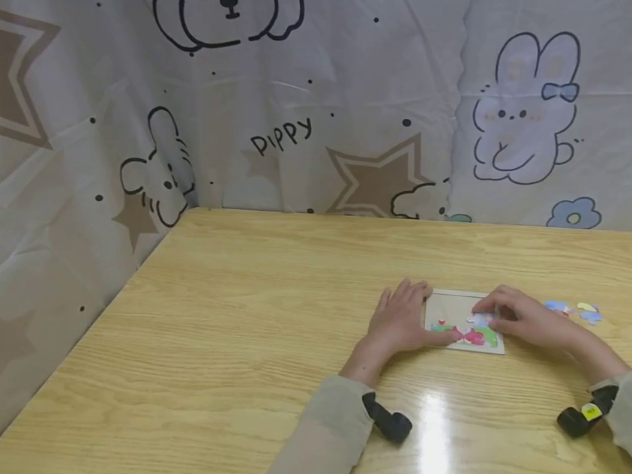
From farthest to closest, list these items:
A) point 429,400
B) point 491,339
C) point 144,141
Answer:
1. point 144,141
2. point 491,339
3. point 429,400

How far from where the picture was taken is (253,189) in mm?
758

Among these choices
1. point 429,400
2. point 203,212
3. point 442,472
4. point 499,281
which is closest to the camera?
point 442,472

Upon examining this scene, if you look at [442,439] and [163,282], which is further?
[163,282]

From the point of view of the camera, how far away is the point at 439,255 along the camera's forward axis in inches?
24.61

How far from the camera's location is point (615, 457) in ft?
1.156

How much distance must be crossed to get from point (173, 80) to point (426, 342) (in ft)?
1.964

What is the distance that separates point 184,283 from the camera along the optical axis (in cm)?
64.4

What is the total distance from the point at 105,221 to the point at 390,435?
51.7 cm

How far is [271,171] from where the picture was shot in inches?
28.34

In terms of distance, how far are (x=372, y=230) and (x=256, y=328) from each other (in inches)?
11.26

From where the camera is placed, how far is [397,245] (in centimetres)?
65.7

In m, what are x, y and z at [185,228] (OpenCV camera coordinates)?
(-0.245, -0.018, 0.757)

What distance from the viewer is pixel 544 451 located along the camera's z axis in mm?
371

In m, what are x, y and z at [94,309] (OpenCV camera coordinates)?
(-0.324, 0.119, 0.609)

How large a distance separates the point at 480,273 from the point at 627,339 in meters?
0.223

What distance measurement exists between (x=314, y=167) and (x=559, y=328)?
0.472m

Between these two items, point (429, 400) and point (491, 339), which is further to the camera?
point (491, 339)

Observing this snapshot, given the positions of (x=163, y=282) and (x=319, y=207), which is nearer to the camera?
(x=163, y=282)

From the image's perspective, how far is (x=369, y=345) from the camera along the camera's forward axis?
435 mm

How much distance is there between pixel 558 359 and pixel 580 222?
0.315 metres

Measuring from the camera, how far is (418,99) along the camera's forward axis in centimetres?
53.8

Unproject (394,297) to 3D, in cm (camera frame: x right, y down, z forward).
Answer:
(11.6, 10.0, 53.9)
